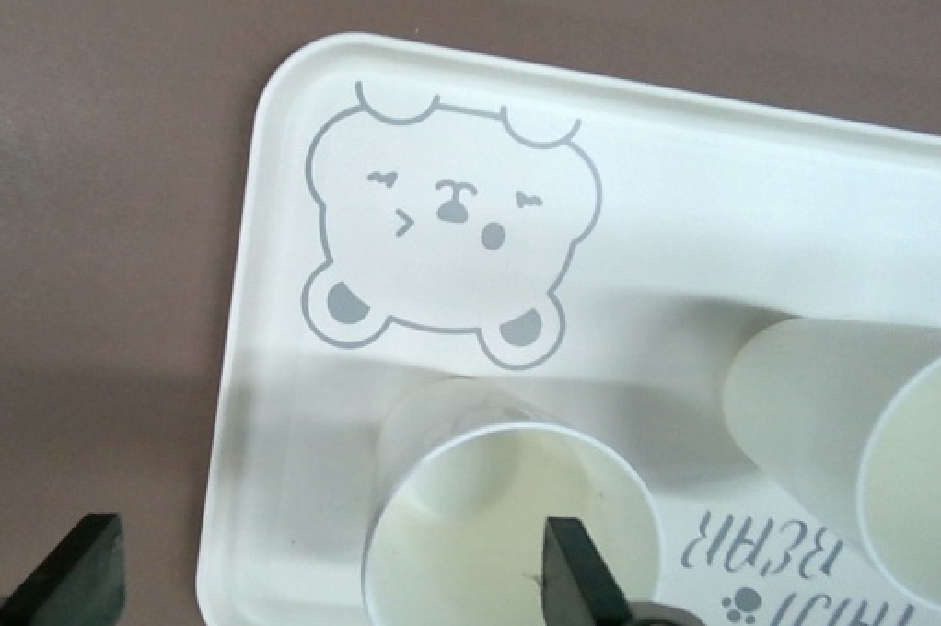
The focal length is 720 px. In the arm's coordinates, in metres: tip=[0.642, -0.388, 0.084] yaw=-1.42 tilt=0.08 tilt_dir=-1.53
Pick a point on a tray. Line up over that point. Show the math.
Tray: pixel (575, 240)
Where the gripper would land: (328, 437)
Offset right in the picture: about 0.089 m
Offset up in the picture: about 0.068 m
Picture right, in the arm's axes = (cos(yaw), sin(yaw)) = (cos(-1.42), sin(-1.42)) = (0.150, -0.989)
Picture up, in the arm's axes = (-sin(yaw), cos(yaw)) = (0.989, 0.150)
Move = offset right * picture right + offset up * picture up = 0.089 * (0.150, -0.989) + 0.068 * (0.989, 0.150) = (0.081, -0.078) m
Goal = tip + move = (0.642, -0.388) + (0.081, -0.078) = (0.723, -0.466) m
Length of the move = sqrt(0.081^2 + (-0.078)^2) = 0.112 m
Already lined up (within 0.02 m)? 0.112 >= 0.02, so no
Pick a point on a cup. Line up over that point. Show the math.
Cup: pixel (476, 466)
Where the gripper would land: (328, 437)
Offset right in the picture: about 0.053 m
Offset up in the picture: about -0.013 m
Picture right, in the arm's axes = (cos(yaw), sin(yaw)) = (cos(-1.42), sin(-1.42)) = (0.150, -0.989)
Picture up, in the arm's axes = (-sin(yaw), cos(yaw)) = (0.989, 0.150)
Move = offset right * picture right + offset up * picture up = 0.053 * (0.150, -0.989) + (-0.013) * (0.989, 0.150) = (-0.005, -0.054) m
Goal = tip + move = (0.642, -0.388) + (-0.005, -0.054) = (0.637, -0.442) m
Length of the move = sqrt((-0.005)^2 + (-0.054)^2) = 0.054 m
Already lined up (within 0.02 m)? 0.054 >= 0.02, so no
